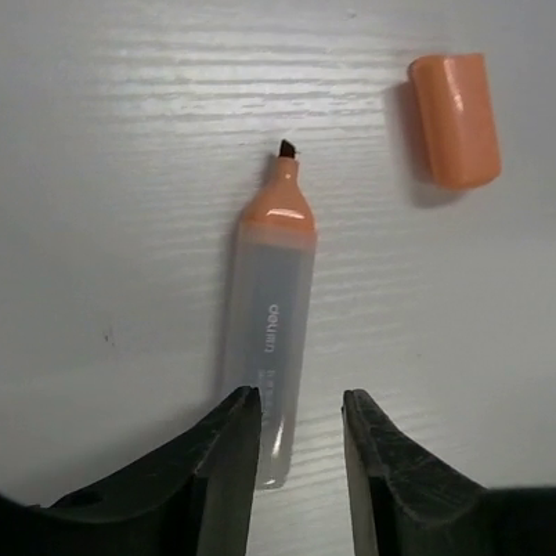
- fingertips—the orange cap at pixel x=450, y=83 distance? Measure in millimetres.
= 105
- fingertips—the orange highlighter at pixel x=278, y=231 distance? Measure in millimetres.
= 48
